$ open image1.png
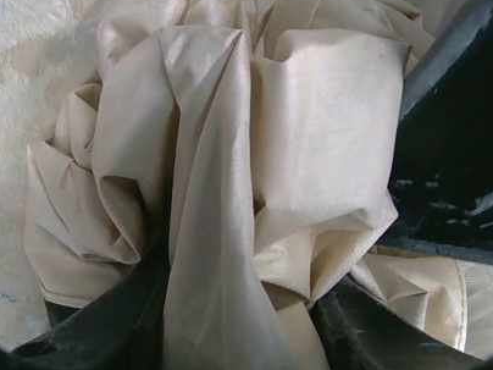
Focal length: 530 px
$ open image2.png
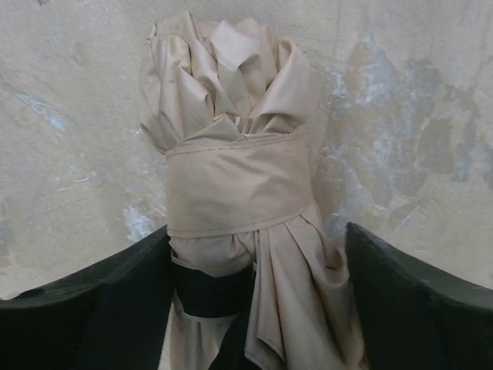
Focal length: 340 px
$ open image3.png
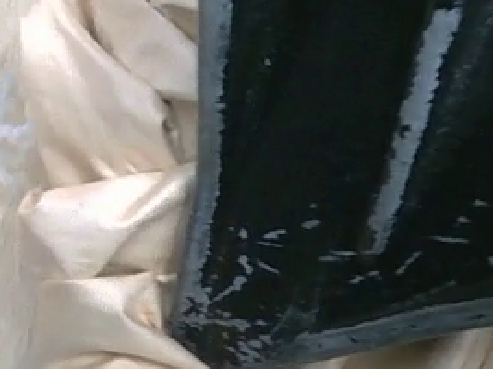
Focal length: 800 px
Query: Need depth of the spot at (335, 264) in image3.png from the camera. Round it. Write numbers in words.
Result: Ten centimetres.
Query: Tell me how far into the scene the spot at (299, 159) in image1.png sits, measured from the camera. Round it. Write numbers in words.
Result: Nine centimetres.
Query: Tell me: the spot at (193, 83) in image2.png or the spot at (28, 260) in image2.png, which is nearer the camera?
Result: The spot at (193, 83) in image2.png.
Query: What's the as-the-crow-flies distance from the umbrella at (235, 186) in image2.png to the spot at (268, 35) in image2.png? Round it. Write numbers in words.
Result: Five centimetres.
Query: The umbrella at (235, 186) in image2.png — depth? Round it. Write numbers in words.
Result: Eleven centimetres.
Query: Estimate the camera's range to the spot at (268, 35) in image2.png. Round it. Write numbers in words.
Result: Eleven centimetres.
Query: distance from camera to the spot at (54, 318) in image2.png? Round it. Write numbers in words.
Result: Six centimetres.
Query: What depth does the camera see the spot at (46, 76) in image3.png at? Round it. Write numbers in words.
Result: Thirteen centimetres.
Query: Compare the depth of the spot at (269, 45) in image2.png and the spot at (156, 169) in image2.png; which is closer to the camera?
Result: The spot at (269, 45) in image2.png.
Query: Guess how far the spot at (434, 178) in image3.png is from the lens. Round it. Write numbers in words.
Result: Eight centimetres.
